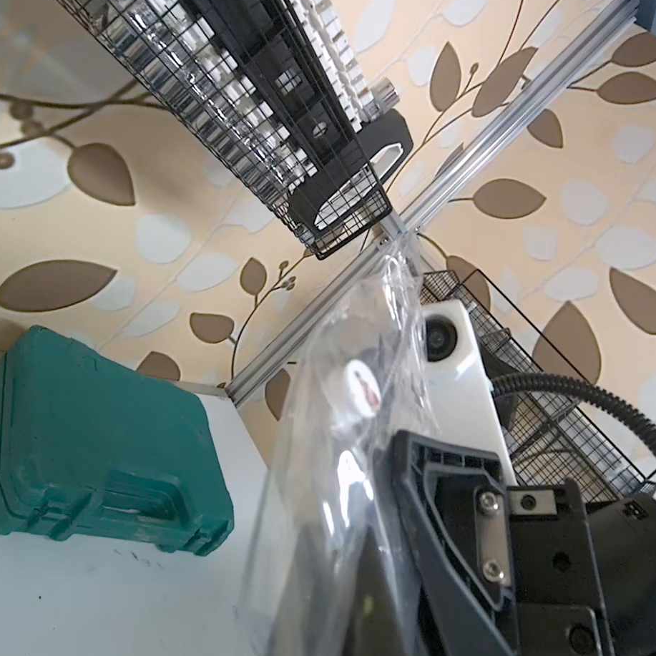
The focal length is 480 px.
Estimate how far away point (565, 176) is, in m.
0.80
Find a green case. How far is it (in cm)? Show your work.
Location: (98, 439)
Edge pixels: (103, 537), (122, 366)
Size in pixels = sqrt((122 - 103)**2 + (537 - 366)**2) = 172 px
Real size ~ 17.5 cm
Distance = focal length * real size / size in pixels = 480 * 17.5 / 172 = 48.8 cm
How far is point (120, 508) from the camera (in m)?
0.45
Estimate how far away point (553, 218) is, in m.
0.79
